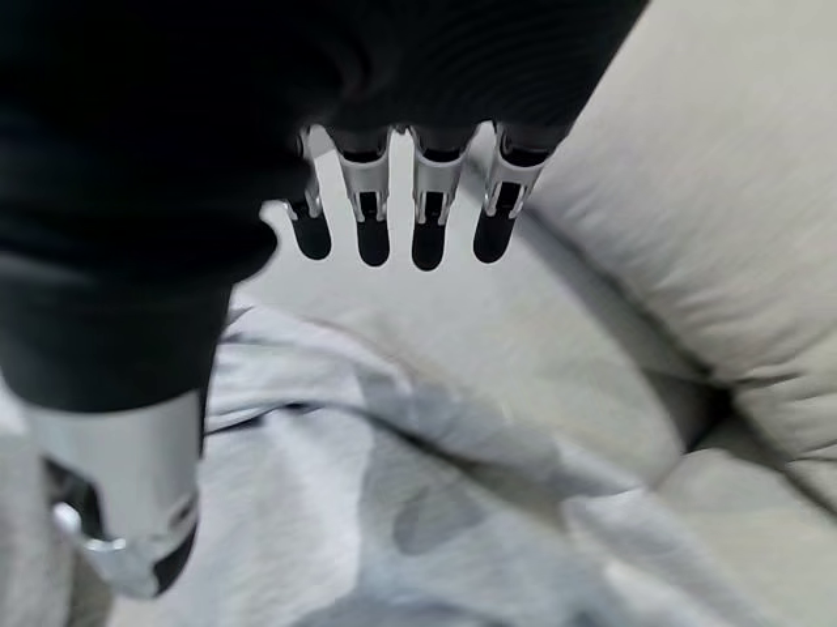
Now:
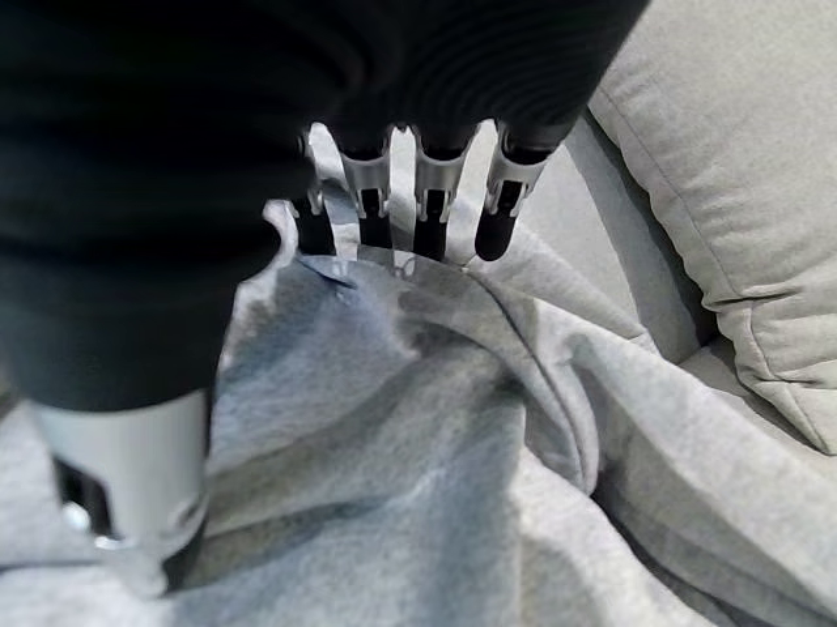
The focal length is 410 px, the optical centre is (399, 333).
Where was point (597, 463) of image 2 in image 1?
out of view
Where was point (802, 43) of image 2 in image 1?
[744, 141]
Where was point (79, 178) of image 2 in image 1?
on the gripper
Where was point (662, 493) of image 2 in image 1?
out of view
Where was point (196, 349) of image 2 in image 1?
on the gripper
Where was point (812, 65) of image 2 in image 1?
[759, 160]
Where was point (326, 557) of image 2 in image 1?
out of view
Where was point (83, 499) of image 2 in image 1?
on the gripper
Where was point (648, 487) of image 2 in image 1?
out of view
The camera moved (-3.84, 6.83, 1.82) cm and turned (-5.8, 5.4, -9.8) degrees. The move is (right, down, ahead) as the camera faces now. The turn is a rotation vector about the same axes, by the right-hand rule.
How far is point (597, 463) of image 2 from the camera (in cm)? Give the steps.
In image 1: out of view, so can't triangulate
Depth ≈ 14.4 cm
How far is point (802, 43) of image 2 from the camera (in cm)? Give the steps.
In image 1: (744, 141)
Lens distortion: too large to triangulate
Depth ≈ 24.3 cm
